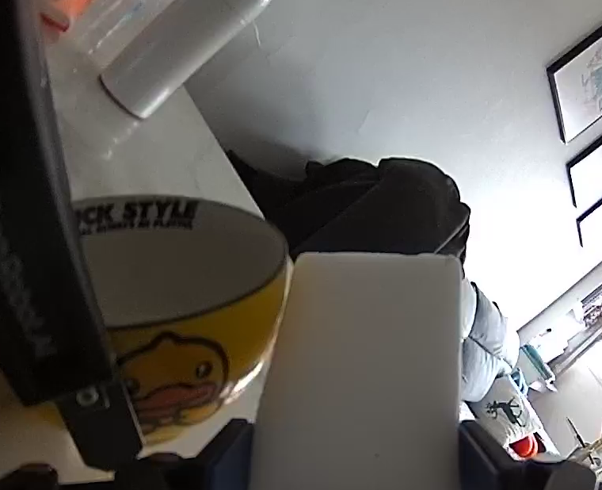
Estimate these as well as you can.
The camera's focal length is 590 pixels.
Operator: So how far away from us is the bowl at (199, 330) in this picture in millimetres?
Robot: 141
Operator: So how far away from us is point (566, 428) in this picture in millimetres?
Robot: 4001
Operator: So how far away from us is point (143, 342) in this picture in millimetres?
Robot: 136
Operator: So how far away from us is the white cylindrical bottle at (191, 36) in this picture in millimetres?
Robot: 517
